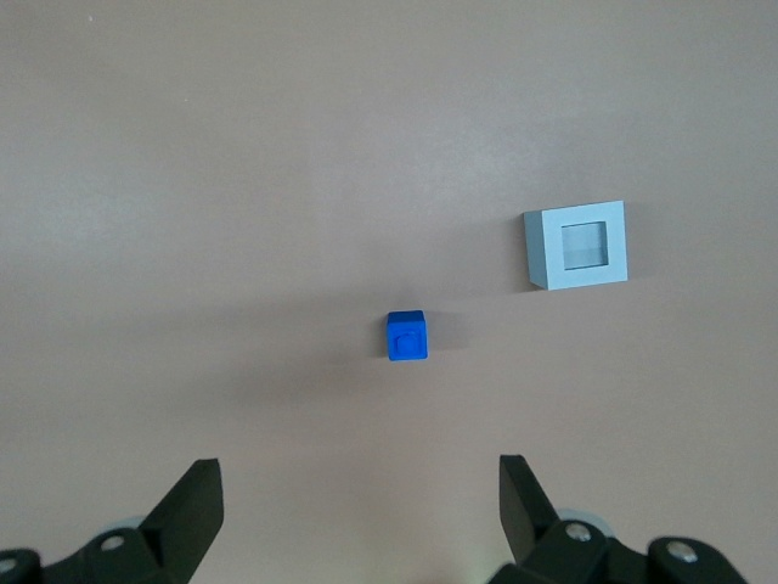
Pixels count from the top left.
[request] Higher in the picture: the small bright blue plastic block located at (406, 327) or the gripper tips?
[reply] the small bright blue plastic block located at (406, 327)
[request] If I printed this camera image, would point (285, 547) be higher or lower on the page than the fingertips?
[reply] lower
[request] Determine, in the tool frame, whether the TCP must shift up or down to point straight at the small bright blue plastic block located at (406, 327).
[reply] down
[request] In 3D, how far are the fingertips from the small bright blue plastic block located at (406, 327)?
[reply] about 41 cm
